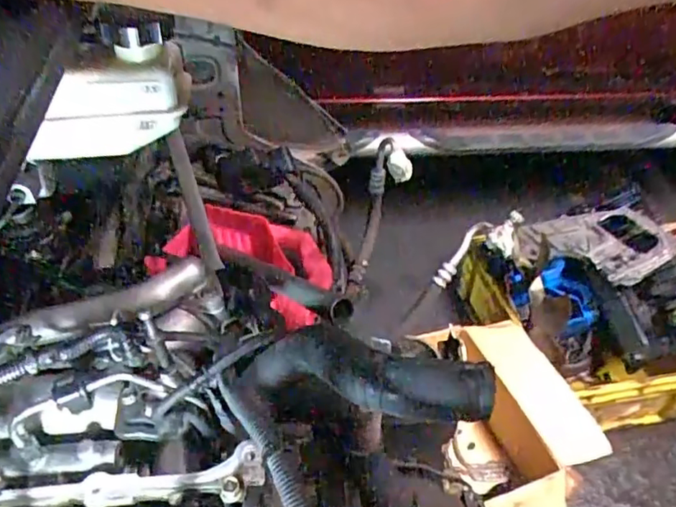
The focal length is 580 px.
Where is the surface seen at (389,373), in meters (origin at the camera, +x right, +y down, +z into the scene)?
(0.037, 0.087, 0.423)

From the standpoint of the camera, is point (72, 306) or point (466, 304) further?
point (466, 304)

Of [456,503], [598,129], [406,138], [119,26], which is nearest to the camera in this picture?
[119,26]

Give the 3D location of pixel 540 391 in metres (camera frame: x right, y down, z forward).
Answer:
(0.470, 0.321, 1.383)

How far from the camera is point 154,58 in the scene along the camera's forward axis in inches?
17.02

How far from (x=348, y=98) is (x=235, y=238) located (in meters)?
1.118

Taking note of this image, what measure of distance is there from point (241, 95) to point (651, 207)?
6.471ft

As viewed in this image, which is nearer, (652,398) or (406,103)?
(652,398)

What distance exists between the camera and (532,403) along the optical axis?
1352 mm

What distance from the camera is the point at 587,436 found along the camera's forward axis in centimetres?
130.3

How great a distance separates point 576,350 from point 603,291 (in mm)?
177

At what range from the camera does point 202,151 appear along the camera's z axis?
0.959m

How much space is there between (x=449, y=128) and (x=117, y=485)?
5.783 ft

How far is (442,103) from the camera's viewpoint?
1.940 m

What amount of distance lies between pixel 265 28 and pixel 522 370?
49.18 inches

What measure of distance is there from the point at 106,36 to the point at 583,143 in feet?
6.742

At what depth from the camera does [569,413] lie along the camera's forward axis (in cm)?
134.9

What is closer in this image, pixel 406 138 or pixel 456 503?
pixel 456 503

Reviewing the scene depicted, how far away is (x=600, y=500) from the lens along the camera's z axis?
55.33 inches

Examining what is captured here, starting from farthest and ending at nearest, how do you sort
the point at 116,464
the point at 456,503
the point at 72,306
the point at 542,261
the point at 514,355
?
the point at 542,261 > the point at 514,355 > the point at 456,503 > the point at 72,306 > the point at 116,464

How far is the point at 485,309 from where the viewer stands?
1.699 meters

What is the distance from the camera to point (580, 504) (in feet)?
4.587

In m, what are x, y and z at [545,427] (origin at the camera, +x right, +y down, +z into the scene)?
(0.457, 0.386, 1.314)
